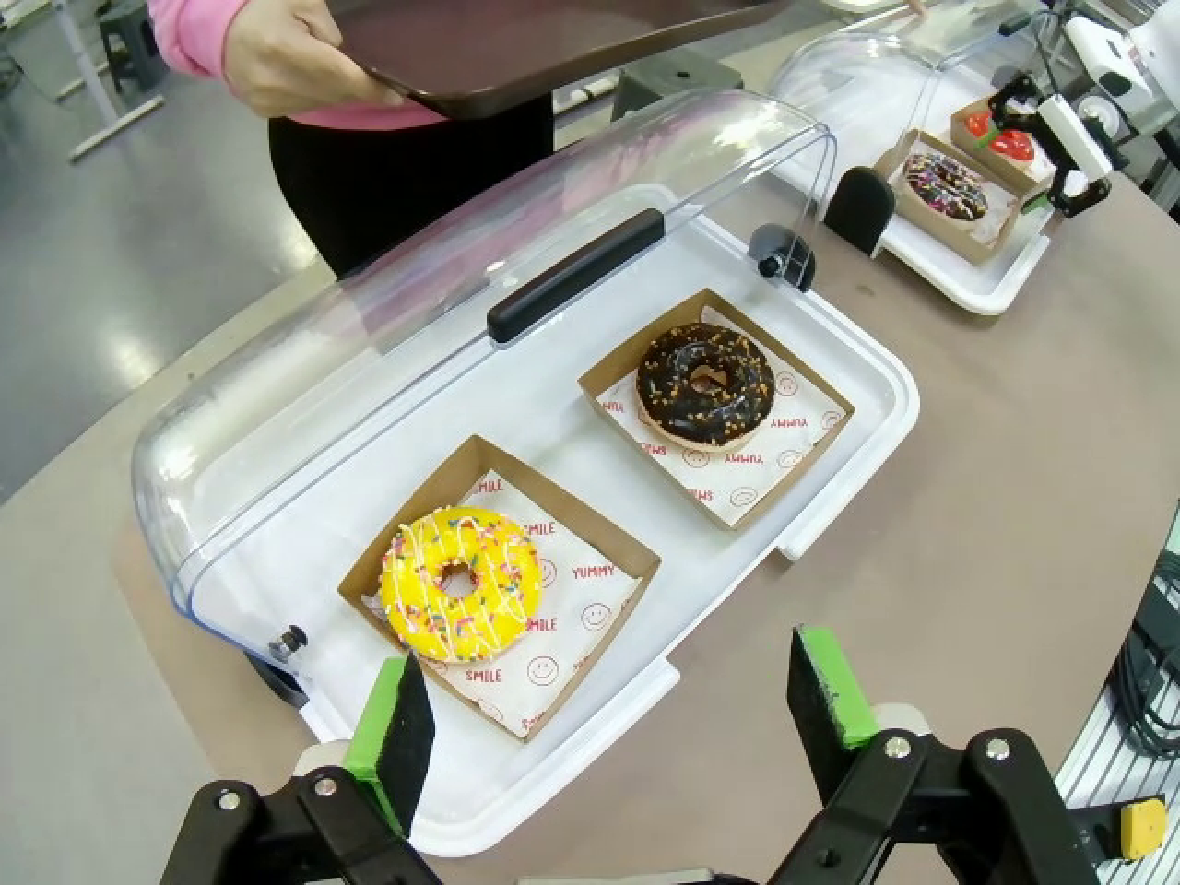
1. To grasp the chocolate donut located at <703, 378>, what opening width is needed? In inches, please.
3.6 inches.
